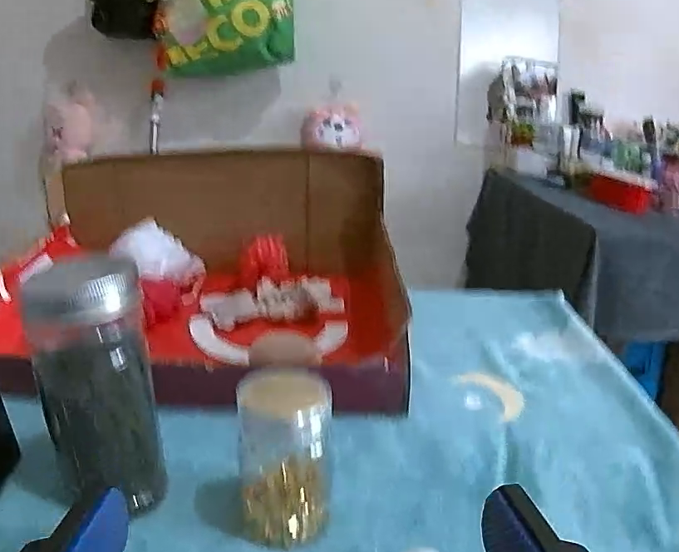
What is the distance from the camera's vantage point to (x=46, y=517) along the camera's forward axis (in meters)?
0.216

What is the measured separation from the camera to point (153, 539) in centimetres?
21.5

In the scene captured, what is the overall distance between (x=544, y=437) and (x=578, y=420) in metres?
0.040

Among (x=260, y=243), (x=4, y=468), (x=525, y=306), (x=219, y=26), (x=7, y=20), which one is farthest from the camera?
(x=7, y=20)

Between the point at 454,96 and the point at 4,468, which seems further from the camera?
the point at 454,96

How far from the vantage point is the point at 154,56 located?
1288 mm

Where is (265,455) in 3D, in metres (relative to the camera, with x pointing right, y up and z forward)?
(-0.030, -0.074, 0.201)

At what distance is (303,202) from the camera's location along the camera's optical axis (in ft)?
1.757

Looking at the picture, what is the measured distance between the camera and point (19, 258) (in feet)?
1.426

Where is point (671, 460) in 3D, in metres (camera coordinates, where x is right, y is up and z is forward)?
(0.229, -0.114, 0.278)

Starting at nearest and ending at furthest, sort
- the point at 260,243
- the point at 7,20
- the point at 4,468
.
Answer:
the point at 4,468, the point at 260,243, the point at 7,20

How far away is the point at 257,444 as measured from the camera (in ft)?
0.659

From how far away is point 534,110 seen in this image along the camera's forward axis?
4.390 feet

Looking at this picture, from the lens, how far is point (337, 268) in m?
0.556

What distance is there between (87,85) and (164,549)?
1.455 m

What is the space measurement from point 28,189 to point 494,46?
57.08 inches

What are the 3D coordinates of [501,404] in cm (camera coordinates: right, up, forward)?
(11.7, -8.8, 34.5)

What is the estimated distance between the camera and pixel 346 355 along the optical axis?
1.300 feet

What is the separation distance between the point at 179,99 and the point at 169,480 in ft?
4.228

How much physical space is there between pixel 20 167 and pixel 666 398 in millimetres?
2031

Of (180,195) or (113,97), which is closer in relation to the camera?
(180,195)

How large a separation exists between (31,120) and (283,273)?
132.1cm

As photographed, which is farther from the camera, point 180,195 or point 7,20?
point 7,20
